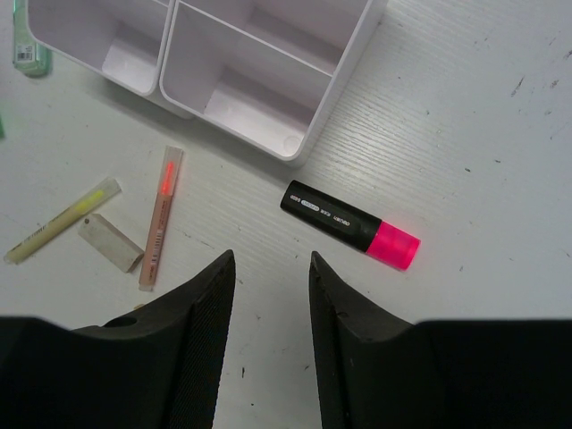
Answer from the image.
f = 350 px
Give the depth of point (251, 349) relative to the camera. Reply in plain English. The depth of point (251, 349) is 28.4 cm.
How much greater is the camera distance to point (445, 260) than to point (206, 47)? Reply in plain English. With point (206, 47) set to zero depth, point (445, 260) sits at 4.0 cm.
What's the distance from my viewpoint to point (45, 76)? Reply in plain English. Relative to the camera, point (45, 76) sits at a depth of 29.2 cm.
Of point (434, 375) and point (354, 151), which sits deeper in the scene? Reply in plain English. As for point (434, 375) and point (354, 151), the farther away is point (354, 151).
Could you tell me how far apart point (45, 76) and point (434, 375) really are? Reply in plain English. Measured in 3D, the distance from point (45, 76) to point (434, 375) is 36.5 cm.
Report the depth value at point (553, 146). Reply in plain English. The scene depth at point (553, 146) is 25.0 cm.
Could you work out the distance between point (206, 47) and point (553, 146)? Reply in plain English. Point (206, 47) and point (553, 146) sit about 25.3 cm from each other.
